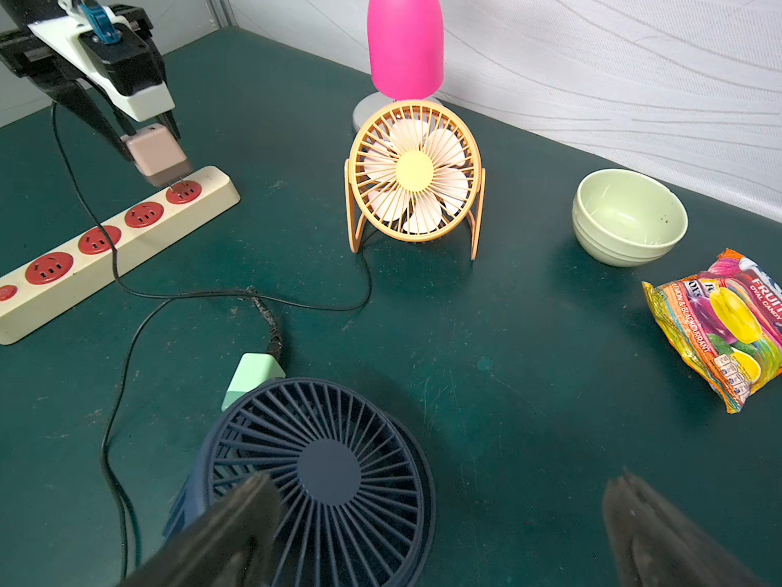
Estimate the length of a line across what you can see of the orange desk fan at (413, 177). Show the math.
Actual size ≈ 14.1 cm
Opposite edges: (344, 173), (484, 182)
Size in the image = √((484 - 344)² + (182 - 173)²) = 140 px
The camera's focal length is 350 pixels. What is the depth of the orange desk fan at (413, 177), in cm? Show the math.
Depth = focal length × actual size / size in the image = 350 × 14.1 / 140 = 35.2 cm
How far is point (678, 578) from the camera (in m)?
0.063
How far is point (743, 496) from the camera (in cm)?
28.8
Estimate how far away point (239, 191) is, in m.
0.462
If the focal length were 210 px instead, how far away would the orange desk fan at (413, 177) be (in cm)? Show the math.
Depth = focal length × actual size / size in the image = 210 × 14.1 / 140 = 21.1 cm
